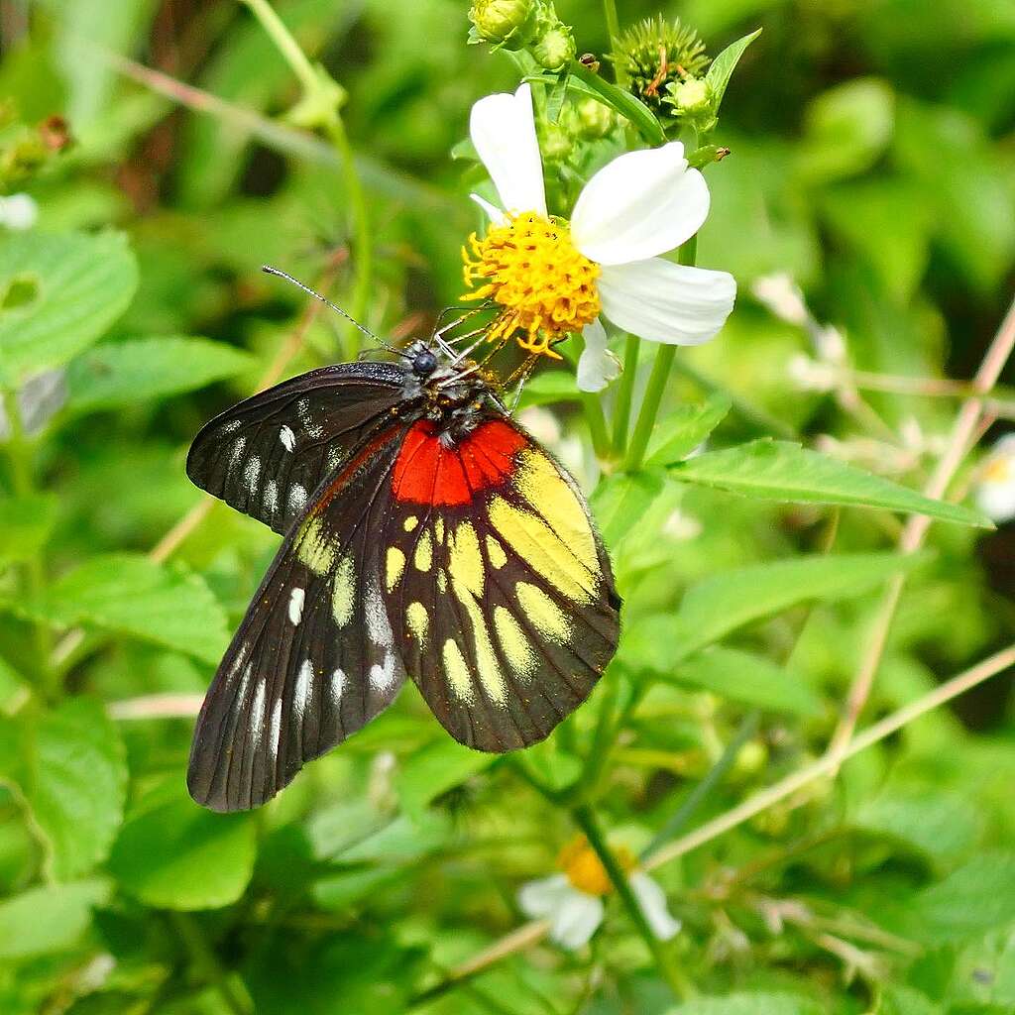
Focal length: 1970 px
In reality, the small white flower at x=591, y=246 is 1.1 inches wide.
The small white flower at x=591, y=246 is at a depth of 7.2 inches.
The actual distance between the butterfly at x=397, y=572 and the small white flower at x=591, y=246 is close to 1.6 inches.
